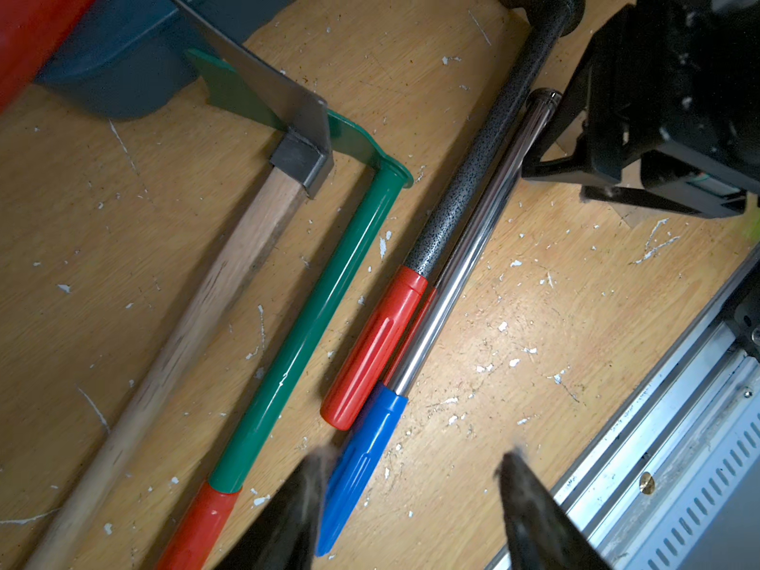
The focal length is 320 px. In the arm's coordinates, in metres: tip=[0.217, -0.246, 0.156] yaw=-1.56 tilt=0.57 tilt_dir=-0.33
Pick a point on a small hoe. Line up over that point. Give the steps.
Small hoe: pixel (475, 235)
Spot straight below the gripper: (362, 377)
Error right in the image ≈ 0.083 m
Error up in the image ≈ 0.093 m
Image right, in the arm's axes = (cos(yaw), sin(yaw)) = (cos(-1.56), sin(-1.56)) = (0.011, -1.000)
Image up, in the arm's axes = (-sin(yaw), cos(yaw)) = (1.000, 0.011)
Move = error right × image right + error up × image up = 0.083 × (0.011, -1.000) + 0.093 × (1.000, 0.011) = (0.094, -0.082) m
New position = tip + move = (0.217, -0.246) + (0.094, -0.082) = (0.311, -0.328) m
Distance to move = √(0.094² + (-0.082)²) = 0.125 m
Lined up already (within 0.02 m)? 0.125 ≥ 0.02, so no
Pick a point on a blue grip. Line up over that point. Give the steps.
Blue grip: pixel (361, 464)
Spot straight below the gripper: (362, 377)
Error right in the image ≈ -0.001 m
Error up in the image ≈ -0.055 m
Image right, in the arm's axes = (cos(yaw), sin(yaw)) = (cos(-1.56), sin(-1.56)) = (0.011, -1.000)
Image up, in the arm's axes = (-sin(yaw), cos(yaw)) = (1.000, 0.011)
Move = error right × image right + error up × image up = -0.001 × (0.011, -1.000) + (-0.055) × (1.000, 0.011) = (-0.055, 0.000) m
New position = tip + move = (0.217, -0.246) + (-0.055, 0.000) = (0.162, -0.246) m
Distance to move = √((-0.055)² + 0.000²) = 0.055 m
Lined up already (within 0.02 m)? 0.055 ≥ 0.02, so no
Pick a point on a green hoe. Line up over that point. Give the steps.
Green hoe: pixel (328, 305)
Spot straight below the gripper: (362, 377)
Error right in the image ≈ -0.024 m
Error up in the image ≈ 0.045 m
Image right, in the arm's axes = (cos(yaw), sin(yaw)) = (cos(-1.56), sin(-1.56)) = (0.011, -1.000)
Image up, in the arm's axes = (-sin(yaw), cos(yaw)) = (1.000, 0.011)
Move = error right × image right + error up × image up = -0.024 × (0.011, -1.000) + 0.045 × (1.000, 0.011) = (0.045, 0.024) m
New position = tip + move = (0.217, -0.246) + (0.045, 0.024) = (0.262, -0.222) m
Distance to move = √(0.045² + 0.024²) = 0.051 m
Lined up already (within 0.02 m)? 0.051 ≥ 0.02, so no
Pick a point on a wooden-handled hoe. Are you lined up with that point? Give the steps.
Wooden-handled hoe: pixel (213, 305)
Spot straight below the gripper: (362, 377)
Error right in the image ≈ -0.094 m
Error up in the image ≈ 0.045 m
Image right, in the arm's axes = (cos(yaw), sin(yaw)) = (cos(-1.56), sin(-1.56)) = (0.011, -1.000)
Image up, in the arm's axes = (-sin(yaw), cos(yaw)) = (1.000, 0.011)
Move = error right × image right + error up × image up = -0.094 × (0.011, -1.000) + 0.045 × (1.000, 0.011) = (0.044, 0.094) m
New position = tip + move = (0.217, -0.246) + (0.044, 0.094) = (0.261, -0.152) m
Distance to move = √(0.044² + 0.094²) = 0.104 m
Lined up (within 0.02 m)? 0.104 ≥ 0.02, so no
